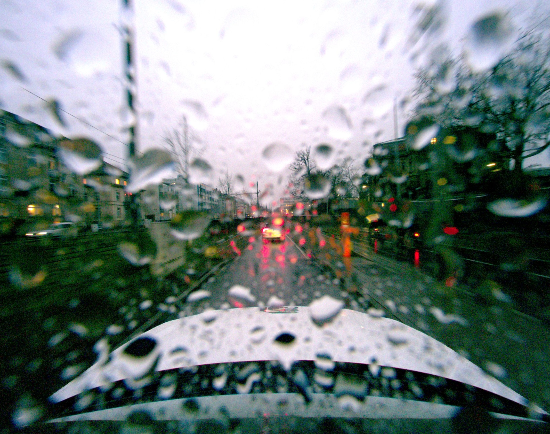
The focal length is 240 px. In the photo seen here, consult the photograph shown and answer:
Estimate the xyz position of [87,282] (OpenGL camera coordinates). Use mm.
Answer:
(-4481, -1560, -5647)

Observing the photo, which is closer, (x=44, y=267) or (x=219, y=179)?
(x=44, y=267)

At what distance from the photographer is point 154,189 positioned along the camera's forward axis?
74.0 metres

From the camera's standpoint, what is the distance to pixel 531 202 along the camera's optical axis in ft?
33.6

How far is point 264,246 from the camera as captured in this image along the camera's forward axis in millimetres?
16477

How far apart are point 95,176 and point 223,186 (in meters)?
49.5

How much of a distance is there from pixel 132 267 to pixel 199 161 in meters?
5.64

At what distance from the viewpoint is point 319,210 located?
50365 millimetres

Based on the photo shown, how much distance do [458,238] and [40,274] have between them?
17.2m

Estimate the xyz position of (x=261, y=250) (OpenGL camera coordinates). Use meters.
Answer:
(-0.95, -2.28, -16.41)

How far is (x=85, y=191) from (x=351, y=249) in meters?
64.0

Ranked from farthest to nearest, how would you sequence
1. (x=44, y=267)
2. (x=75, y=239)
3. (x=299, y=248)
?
(x=75, y=239) → (x=299, y=248) → (x=44, y=267)

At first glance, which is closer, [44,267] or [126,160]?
[126,160]

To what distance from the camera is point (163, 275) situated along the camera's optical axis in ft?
19.8

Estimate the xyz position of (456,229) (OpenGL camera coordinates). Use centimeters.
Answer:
(1120, -79, -1444)

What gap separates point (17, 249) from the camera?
14.0 m

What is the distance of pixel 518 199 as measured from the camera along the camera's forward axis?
1071 centimetres

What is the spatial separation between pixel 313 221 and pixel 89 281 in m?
13.6

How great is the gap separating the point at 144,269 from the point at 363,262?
6411 millimetres

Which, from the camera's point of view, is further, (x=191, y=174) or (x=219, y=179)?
(x=219, y=179)

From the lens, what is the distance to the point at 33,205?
40663 millimetres

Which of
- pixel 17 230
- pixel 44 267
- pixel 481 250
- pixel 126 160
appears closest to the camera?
pixel 126 160

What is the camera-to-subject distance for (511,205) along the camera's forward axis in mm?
11101
